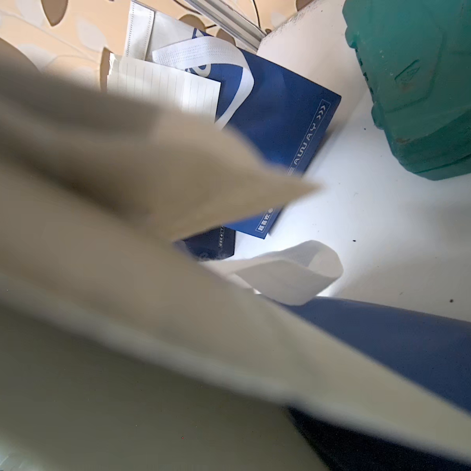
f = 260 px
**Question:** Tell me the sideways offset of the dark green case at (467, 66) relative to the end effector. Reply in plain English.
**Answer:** Something like 16.7 centimeters right.

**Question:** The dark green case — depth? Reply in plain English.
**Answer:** Looks like 16.7 centimeters.

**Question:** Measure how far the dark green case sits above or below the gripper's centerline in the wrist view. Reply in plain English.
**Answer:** Estimate: 10.1 centimeters up.

